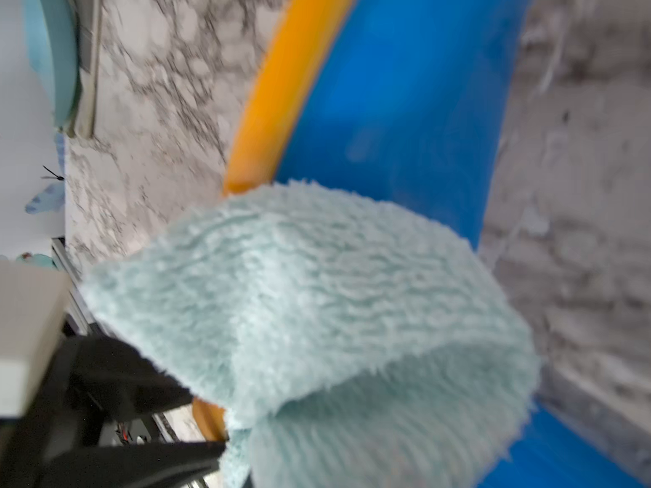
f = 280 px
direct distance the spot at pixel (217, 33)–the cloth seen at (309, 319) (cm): 21.0
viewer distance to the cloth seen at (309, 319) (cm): 5.1
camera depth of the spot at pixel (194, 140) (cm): 21.2
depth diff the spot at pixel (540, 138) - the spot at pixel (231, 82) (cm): -7.6
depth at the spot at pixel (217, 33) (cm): 18.4
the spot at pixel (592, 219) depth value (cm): 10.2
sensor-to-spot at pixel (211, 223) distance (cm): 4.9
